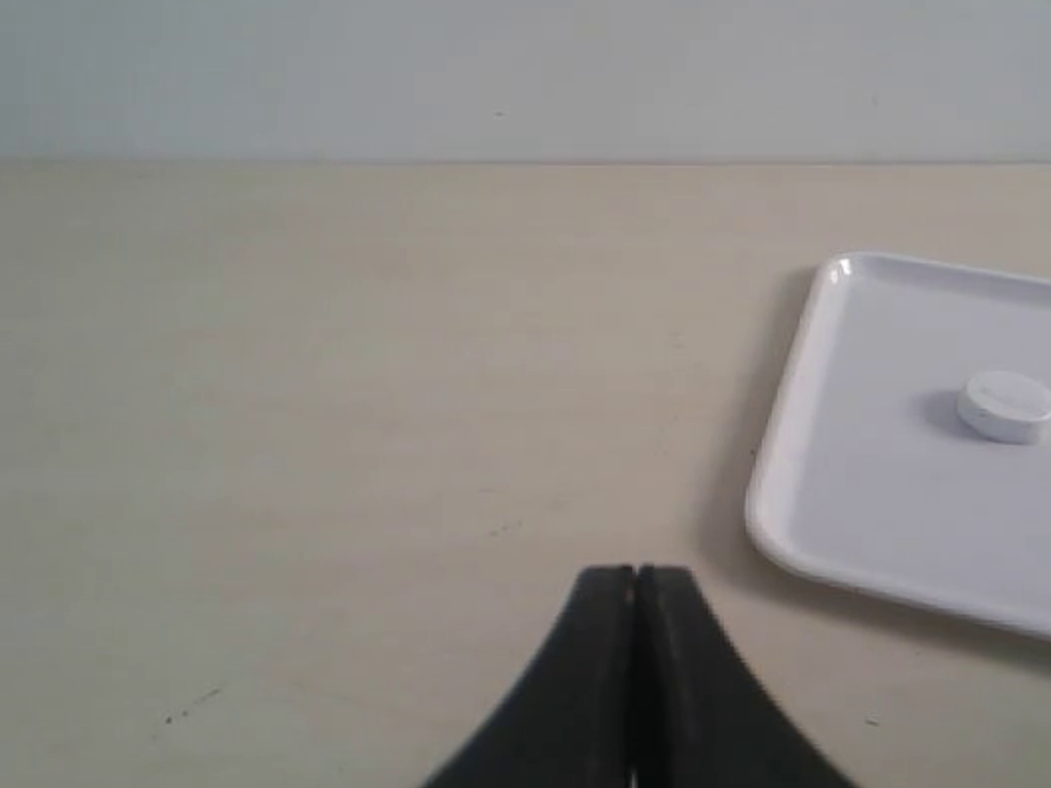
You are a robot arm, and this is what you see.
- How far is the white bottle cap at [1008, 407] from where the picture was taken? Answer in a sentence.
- The white bottle cap at [1008, 407] sits 44.2 cm from the camera.
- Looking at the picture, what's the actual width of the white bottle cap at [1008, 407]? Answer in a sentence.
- The real-world width of the white bottle cap at [1008, 407] is close to 3.8 cm.
